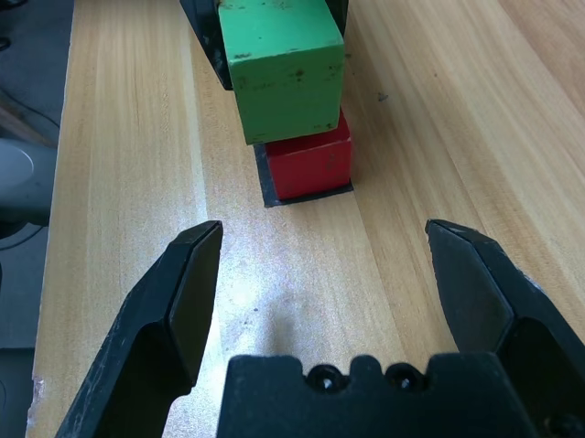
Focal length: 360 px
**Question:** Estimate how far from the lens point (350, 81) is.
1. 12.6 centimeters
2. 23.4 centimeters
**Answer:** 2

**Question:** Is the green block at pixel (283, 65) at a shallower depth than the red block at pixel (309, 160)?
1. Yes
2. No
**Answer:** 1

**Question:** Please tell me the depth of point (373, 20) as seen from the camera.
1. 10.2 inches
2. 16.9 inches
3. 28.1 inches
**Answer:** 1

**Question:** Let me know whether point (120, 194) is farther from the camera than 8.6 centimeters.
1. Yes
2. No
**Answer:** 1

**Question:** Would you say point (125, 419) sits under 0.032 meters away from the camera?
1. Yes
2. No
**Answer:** 2

